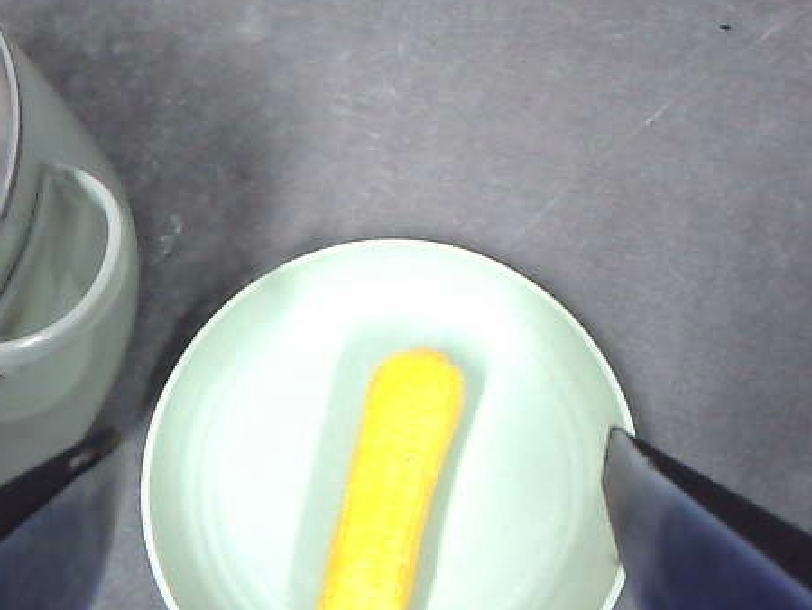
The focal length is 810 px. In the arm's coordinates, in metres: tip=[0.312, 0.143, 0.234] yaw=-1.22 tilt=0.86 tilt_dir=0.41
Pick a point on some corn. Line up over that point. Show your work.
Corn: at (414, 401)
Spot straight below the gripper: (389, 601)
Error right in the picture ≈ 0.011 m
Error up in the picture ≈ 0.073 m
Picture right, in the arm's axes = (cos(yaw), sin(yaw)) = (cos(-1.22), sin(-1.22)) = (0.344, -0.939)
Picture up, in the arm's axes = (-sin(yaw), cos(yaw)) = (0.939, 0.344)
Move = error right × picture right + error up × picture up = 0.011 × (0.344, -0.939) + 0.073 × (0.939, 0.344) = (0.072, 0.015) m
Goal = tip + move = (0.312, 0.143) + (0.072, 0.015) = (0.384, 0.158) m
Distance to move = √(0.072² + 0.015²) = 0.074 m
Already lined up (within 0.02 m)? 0.074 ≥ 0.02, so no
